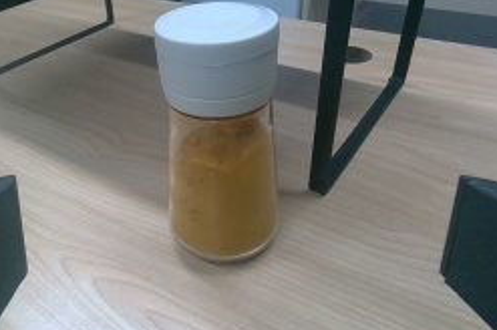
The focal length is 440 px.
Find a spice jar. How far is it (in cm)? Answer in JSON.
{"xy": [222, 135], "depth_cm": 23.2}
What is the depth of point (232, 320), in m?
0.250
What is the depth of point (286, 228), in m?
0.308
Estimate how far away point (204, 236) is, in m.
0.270
